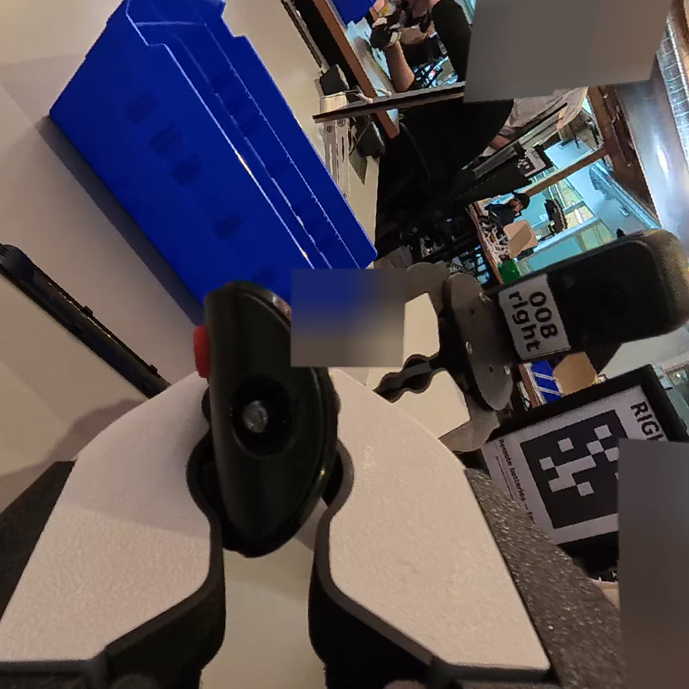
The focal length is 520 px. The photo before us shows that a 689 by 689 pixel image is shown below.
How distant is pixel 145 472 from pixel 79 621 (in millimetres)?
30

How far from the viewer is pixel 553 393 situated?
3300 mm

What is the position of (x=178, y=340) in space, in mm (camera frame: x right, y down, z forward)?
(-125, -1, 377)

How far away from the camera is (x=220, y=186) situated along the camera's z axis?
37.1 centimetres

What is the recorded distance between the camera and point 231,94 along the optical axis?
0.53m

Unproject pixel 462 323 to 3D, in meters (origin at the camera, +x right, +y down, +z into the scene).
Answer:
(0.054, -0.008, 0.265)

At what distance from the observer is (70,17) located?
1.495ft

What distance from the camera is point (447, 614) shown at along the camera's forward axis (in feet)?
0.22

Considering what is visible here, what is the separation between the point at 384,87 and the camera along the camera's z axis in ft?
6.81

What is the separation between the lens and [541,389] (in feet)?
10.76

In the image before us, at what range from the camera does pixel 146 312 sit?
36.0 cm

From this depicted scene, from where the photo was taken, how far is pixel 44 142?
34.9 centimetres

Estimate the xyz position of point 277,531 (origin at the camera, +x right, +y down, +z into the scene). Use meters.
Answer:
(-0.011, 0.030, 0.079)
